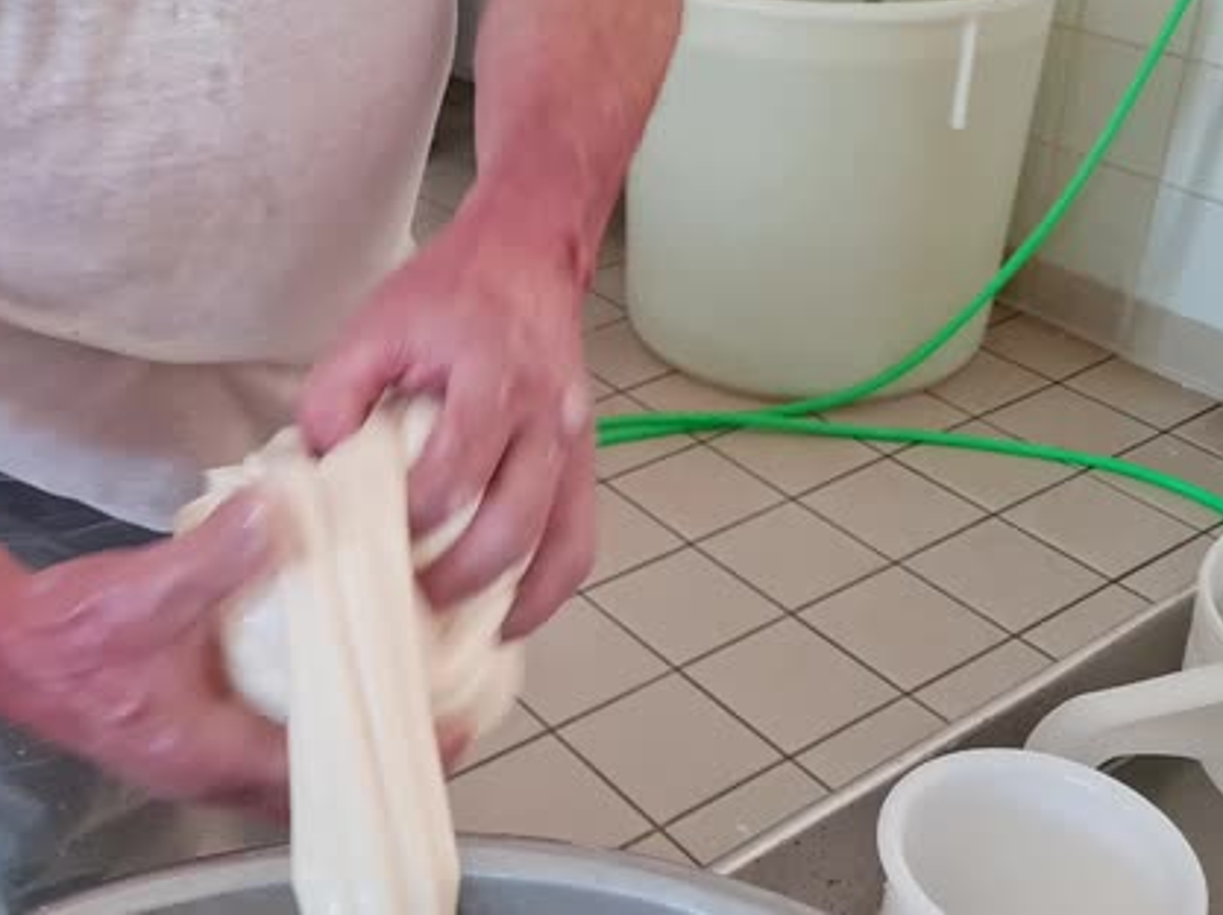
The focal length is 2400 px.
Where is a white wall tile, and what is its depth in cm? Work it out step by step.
Position in the image: (1107, 92)
Opposite edges: (1077, 36), (1159, 174)
Size in pixels = √((1159 - 1077)² + (174 - 36)²) = 161 px
Actual size ≈ 15.2 cm
Distance = focal length × actual size / size in pixels = 2400 × 15.2 / 161 = 226.6 cm
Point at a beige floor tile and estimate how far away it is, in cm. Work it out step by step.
Position in the image: (670, 746)
Opposite edges: (561, 731), (778, 758)
Size in pixels = √((778 - 561)² + (758 - 731)²) = 219 px
Actual size ≈ 17.1 cm
Distance = focal length × actual size / size in pixels = 2400 × 17.1 / 219 = 187.4 cm
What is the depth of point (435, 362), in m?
1.065
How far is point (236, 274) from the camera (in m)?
1.210
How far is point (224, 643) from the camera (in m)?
1.049
